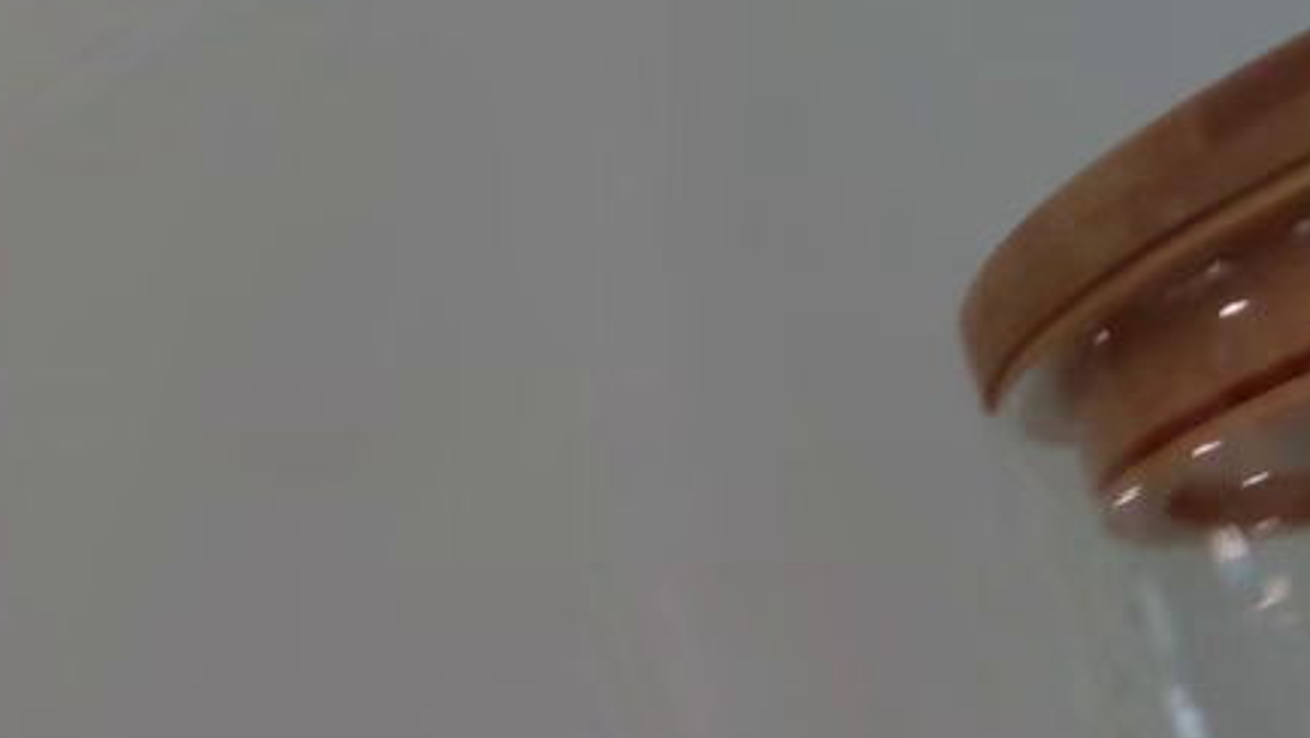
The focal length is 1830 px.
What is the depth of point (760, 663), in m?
0.370
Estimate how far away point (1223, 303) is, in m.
0.218
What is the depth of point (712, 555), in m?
0.376
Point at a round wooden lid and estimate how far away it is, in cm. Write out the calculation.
Position in the image: (1254, 149)
Edges: (1135, 138), (1206, 250)
Size in the image = √((1206 - 1135)² + (250 - 138)²) = 133 px
Actual size ≈ 1.5 cm
Depth = focal length · actual size / size in the image = 1830 · 1.5 / 133 = 20.6 cm
